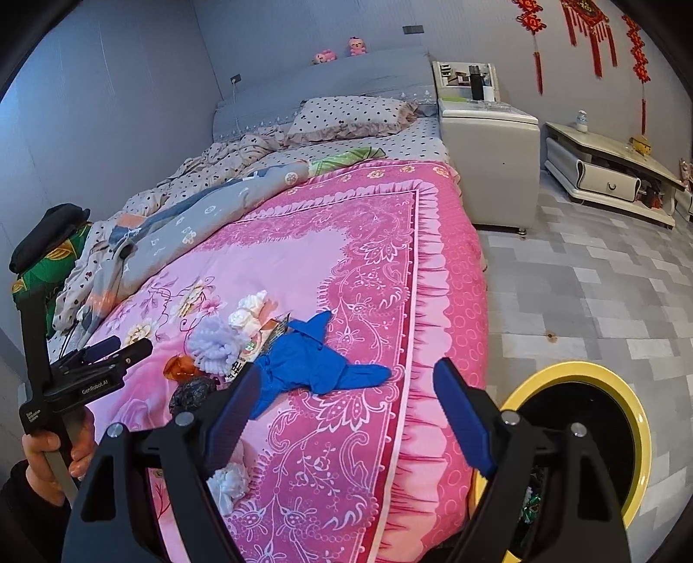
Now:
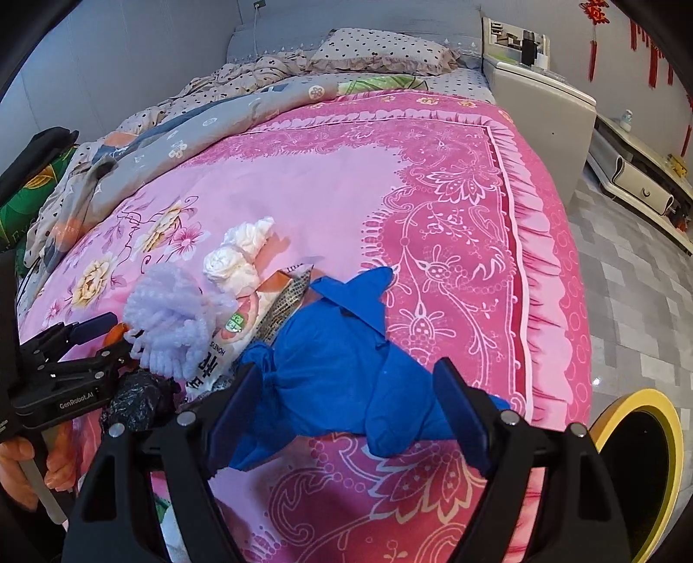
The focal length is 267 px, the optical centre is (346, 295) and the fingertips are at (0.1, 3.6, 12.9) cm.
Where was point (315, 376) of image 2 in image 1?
[286, 361]
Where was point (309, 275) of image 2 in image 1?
[286, 320]
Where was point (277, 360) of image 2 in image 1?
[270, 358]
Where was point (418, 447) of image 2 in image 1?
[339, 392]
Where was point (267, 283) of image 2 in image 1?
[265, 326]
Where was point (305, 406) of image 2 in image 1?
[283, 374]
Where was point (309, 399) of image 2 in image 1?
[284, 371]
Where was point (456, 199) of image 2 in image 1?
[377, 260]
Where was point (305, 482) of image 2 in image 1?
[286, 418]
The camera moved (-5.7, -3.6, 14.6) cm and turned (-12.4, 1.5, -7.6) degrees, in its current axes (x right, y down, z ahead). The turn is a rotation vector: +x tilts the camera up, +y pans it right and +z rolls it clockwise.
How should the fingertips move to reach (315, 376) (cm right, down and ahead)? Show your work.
In image 1: (286, 361)
Lens distortion: small
With the camera's turn undone = (286, 361) rotated by (12.4, -1.5, 7.6) degrees = (276, 294)
Parallax in y = 294 - 376 = -82 px
Pixels from centre = 294 - 295 = -1 px
Depth = (focal length * move down - pixels from centre * move ahead) / parallax = (267 * (-3.6) - (-1) * 14.6) / (-82) = (-961.2 - (-14.6)) / (-82) = -946.6 / (-82) = 11.5 cm
Right of the camera = (x - centre x) * depth / focal length = (315 - 346) * 11.5 / 267 = -1.3 cm
Down from the camera = (y - centre y) * depth / focal length = (376 - 295) * 11.5 / 267 = 3.5 cm
Offset = (right, down, depth) - fingertips = (-1.3, 3.5, 11.5) - (0.1, 3.6, 12.9) = (-1.4, -0.1, -1.4) cm
Between the fingers? yes
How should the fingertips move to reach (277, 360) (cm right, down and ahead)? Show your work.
In image 1: (270, 358)
Lens distortion: small
With the camera's turn undone = (270, 358) rotated by (12.4, -1.5, 7.6) degrees = (260, 289)
Parallax in y = 289 - 360 = -71 px
Pixels from centre = 289 - 295 = -6 px
Depth = (focal length * move down - pixels from centre * move ahead) / parallax = (267 * (-3.6) - (-6) * 14.6) / (-71) = (-961.2 - (-87.6)) / (-71) = -873.6 / (-71) = 12.3 cm
Right of the camera ~ -3.3 cm
Down from the camera ~ 3.1 cm
Offset = (right, down, depth) - fingertips = (-3.3, 3.1, 12.3) - (0.1, 3.6, 12.9) = (-3.4, -0.5, -0.6) cm
Between the fingers? maybe
